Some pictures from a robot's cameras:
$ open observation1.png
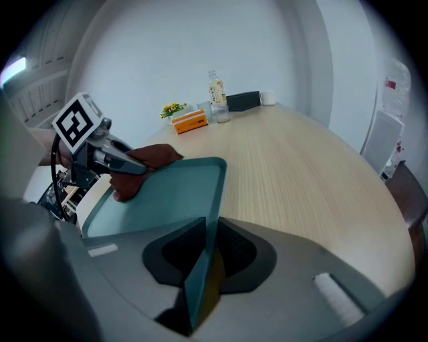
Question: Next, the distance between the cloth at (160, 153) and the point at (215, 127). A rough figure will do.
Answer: I'd say 27 cm.

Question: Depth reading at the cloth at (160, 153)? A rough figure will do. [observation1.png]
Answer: Close to 21 cm.

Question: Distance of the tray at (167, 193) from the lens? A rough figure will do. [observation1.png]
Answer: Maybe 17 cm.

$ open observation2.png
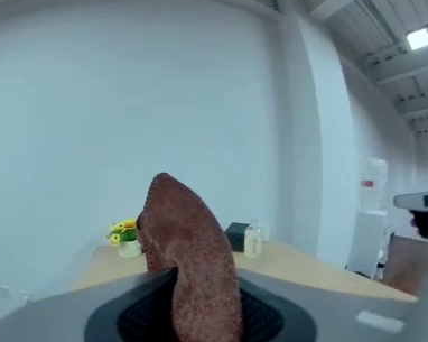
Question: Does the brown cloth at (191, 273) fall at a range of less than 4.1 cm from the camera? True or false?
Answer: False.

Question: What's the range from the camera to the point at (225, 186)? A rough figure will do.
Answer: I'd estimate 102 cm.

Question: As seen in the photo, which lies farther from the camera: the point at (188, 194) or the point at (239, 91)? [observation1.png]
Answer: Farther: the point at (239, 91)

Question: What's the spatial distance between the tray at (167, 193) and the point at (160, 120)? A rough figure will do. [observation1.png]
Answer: Somewhere around 106 cm.

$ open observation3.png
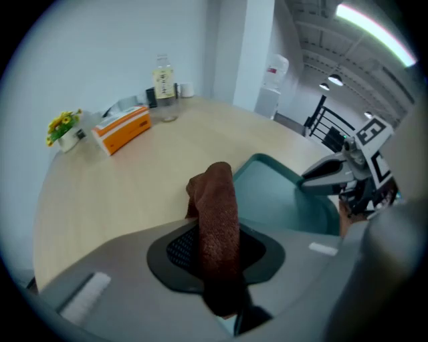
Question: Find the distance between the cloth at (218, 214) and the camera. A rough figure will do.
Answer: Approximately 8 cm.

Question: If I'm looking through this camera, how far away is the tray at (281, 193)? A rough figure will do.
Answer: I'd estimate 16 cm.

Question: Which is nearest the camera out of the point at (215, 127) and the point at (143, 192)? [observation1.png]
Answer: The closer one is the point at (143, 192).

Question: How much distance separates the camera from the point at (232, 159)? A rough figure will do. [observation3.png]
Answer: Around 21 cm.

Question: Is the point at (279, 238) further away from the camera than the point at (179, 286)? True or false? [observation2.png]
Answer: True.

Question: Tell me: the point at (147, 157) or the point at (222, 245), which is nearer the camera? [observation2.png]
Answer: the point at (222, 245)

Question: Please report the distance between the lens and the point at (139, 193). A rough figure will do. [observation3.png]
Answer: Somewhere near 14 cm.

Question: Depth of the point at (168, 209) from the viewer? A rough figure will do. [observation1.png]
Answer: About 15 cm.

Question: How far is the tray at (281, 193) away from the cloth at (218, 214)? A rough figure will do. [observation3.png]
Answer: roughly 14 cm

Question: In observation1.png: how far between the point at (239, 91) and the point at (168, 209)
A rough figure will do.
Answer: My estimate is 87 cm.

